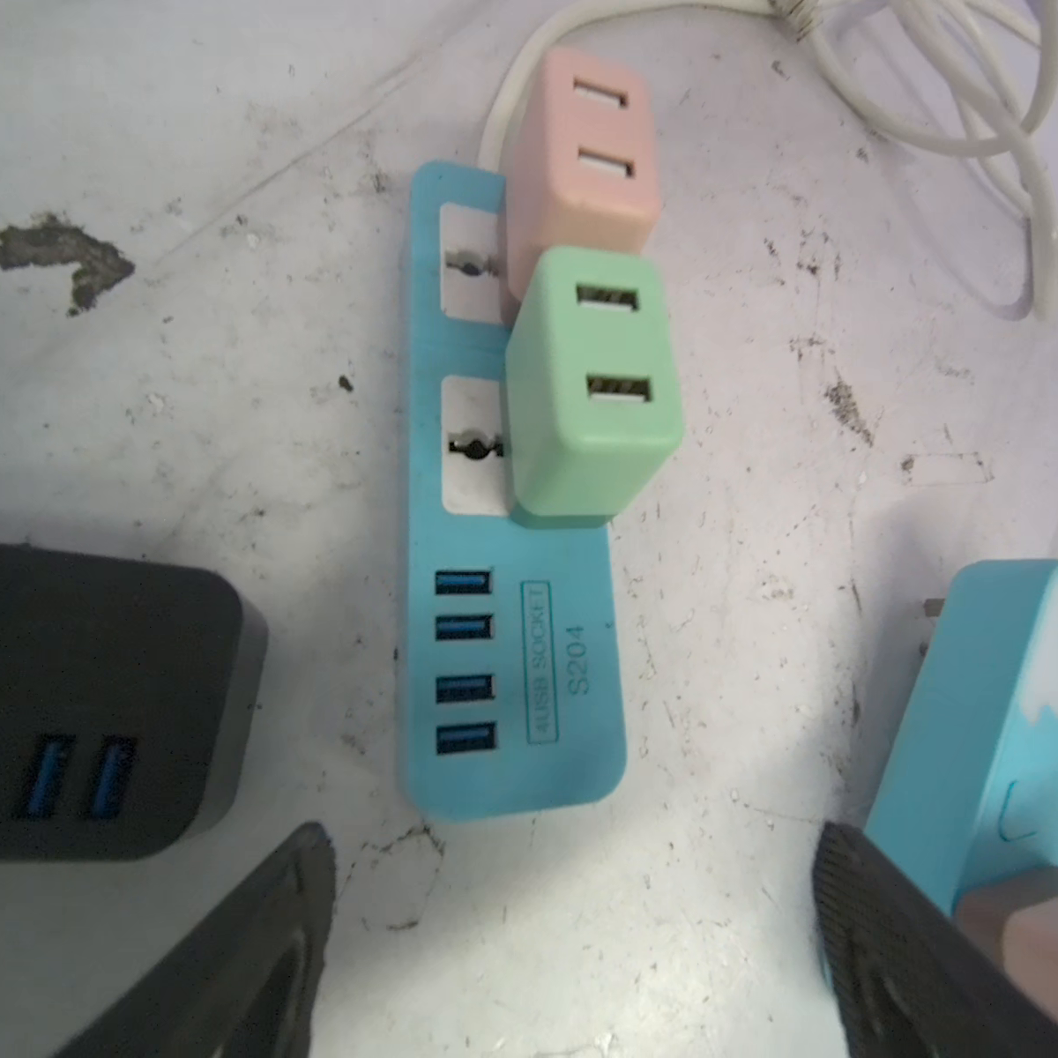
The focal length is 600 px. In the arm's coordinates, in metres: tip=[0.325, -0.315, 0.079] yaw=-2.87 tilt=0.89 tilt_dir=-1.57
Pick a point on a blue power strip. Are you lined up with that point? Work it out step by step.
Blue power strip: pixel (512, 736)
Going straight down, the gripper lands at: (497, 831)
Offset right in the picture ~ -0.004 m
Offset up in the picture ~ 0.020 m
Picture right, in the arm's axes = (cos(yaw), sin(yaw)) = (cos(-2.87), sin(-2.87)) = (-0.963, -0.268)
Picture up, in the arm's axes = (-sin(yaw), cos(yaw)) = (0.268, -0.963)
Move = offset right * picture right + offset up * picture up = -0.004 * (-0.963, -0.268) + 0.020 * (0.268, -0.963) = (0.009, -0.018) m
New position = tip + move = (0.325, -0.315) + (0.009, -0.018) = (0.334, -0.333) m
Length of the move = sqrt(0.009**2 + (-0.018)**2) = 0.02012 m
Lined up (within 0.02 m)? 0.02012 >= 0.02, so no
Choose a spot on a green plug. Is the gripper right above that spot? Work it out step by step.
Green plug: pixel (594, 424)
Going straight down, the gripper lands at: (497, 831)
Offset right in the picture ~ -0.003 m
Offset up in the picture ~ 0.065 m
Picture right, in the arm's axes = (cos(yaw), sin(yaw)) = (cos(-2.87), sin(-2.87)) = (-0.963, -0.268)
Picture up, in the arm's axes = (-sin(yaw), cos(yaw)) = (0.268, -0.963)
Move = offset right * picture right + offset up * picture up = -0.003 * (-0.963, -0.268) + 0.065 * (0.268, -0.963) = (0.020, -0.062) m
New position = tip + move = (0.325, -0.315) + (0.020, -0.062) = (0.345, -0.377) m
Length of the move = sqrt(0.020**2 + (-0.062)**2) = 0.065 m
Lined up (within 0.02 m)? 0.065 >= 0.02, so no
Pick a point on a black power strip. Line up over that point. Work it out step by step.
Black power strip: pixel (18, 707)
Going straight down, the gripper lands at: (497, 831)
Offset right in the picture ~ -0.091 m
Offset up in the picture ~ 0.022 m
Picture right, in the arm's axes = (cos(yaw), sin(yaw)) = (cos(-2.87), sin(-2.87)) = (-0.963, -0.268)
Picture up, in the arm's axes = (-sin(yaw), cos(yaw)) = (0.268, -0.963)
Move = offset right * picture right + offset up * picture up = -0.091 * (-0.963, -0.268) + 0.022 * (0.268, -0.963) = (0.094, 0.003) m
New position = tip + move = (0.325, -0.315) + (0.094, 0.003) = (0.419, -0.312) m
Length of the move = sqrt(0.094**2 + 0.003**2) = 0.094 m
Already lined up (within 0.02 m)? 0.094 >= 0.02, so no
